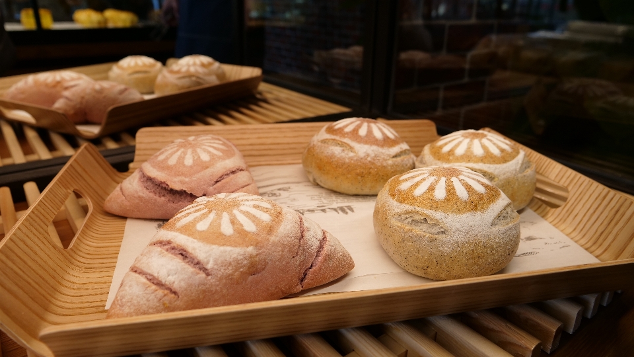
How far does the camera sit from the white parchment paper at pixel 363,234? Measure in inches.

18.5 in

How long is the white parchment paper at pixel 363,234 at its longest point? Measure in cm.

37.0 cm

